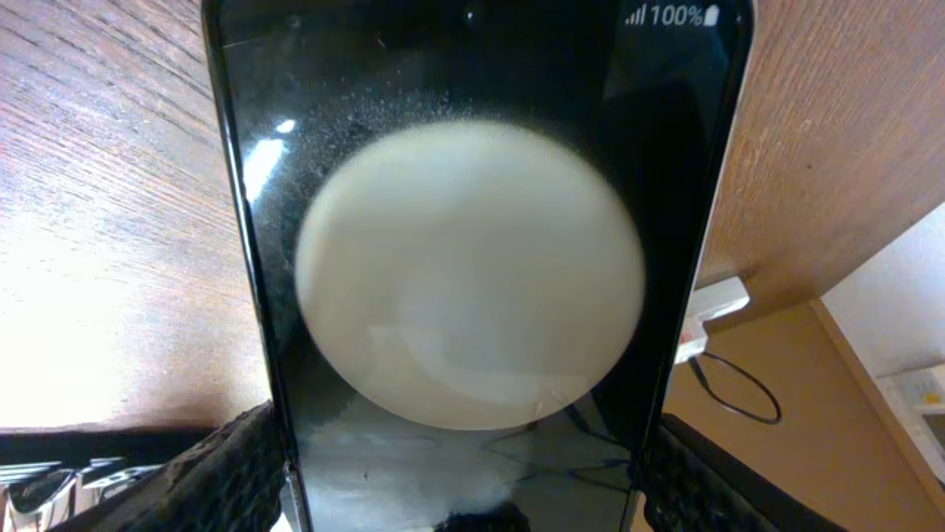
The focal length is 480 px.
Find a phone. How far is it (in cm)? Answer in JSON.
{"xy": [606, 79], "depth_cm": 6.3}
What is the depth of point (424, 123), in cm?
6.5
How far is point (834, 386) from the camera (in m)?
0.771
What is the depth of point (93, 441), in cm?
38.5
